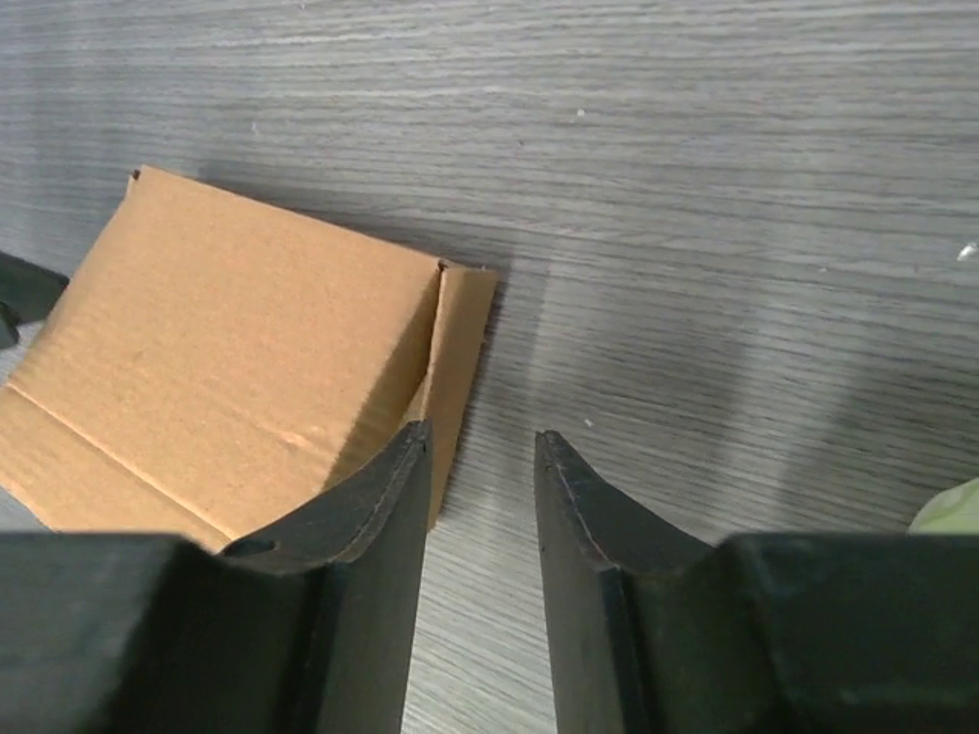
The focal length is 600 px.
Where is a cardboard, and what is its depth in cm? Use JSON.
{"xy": [236, 344], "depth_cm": 16.4}
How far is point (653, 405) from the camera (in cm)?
15.4
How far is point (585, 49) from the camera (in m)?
0.15
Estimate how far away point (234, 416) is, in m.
0.16
